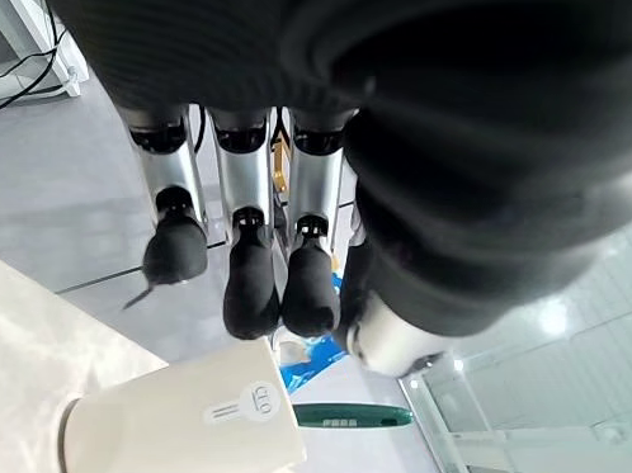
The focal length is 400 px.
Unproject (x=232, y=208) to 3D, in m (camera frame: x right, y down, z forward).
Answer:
(-0.033, -0.011, 0.158)

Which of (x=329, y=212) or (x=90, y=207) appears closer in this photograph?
(x=329, y=212)

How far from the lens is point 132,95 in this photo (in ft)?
0.281

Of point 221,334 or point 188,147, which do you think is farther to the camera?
point 221,334

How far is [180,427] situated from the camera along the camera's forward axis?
0.203 metres

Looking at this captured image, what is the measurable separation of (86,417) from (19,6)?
2.282ft

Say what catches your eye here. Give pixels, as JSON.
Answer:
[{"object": "green toothbrush", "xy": [353, 415]}, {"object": "cup", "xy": [185, 450]}]

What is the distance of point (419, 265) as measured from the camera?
80 mm

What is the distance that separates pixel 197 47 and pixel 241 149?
7.5 cm

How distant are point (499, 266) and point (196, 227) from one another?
3.91 inches

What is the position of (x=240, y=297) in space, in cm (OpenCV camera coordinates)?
(-2.6, 2.1, 13.2)

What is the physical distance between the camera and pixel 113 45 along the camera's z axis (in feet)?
0.229

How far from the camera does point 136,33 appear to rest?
0.215 feet

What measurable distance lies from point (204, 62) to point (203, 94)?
0.40 inches

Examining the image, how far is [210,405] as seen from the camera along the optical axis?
0.688 ft

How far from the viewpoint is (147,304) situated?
0.595 m

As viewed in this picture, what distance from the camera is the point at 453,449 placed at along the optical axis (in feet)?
1.814

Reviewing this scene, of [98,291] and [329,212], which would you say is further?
[98,291]
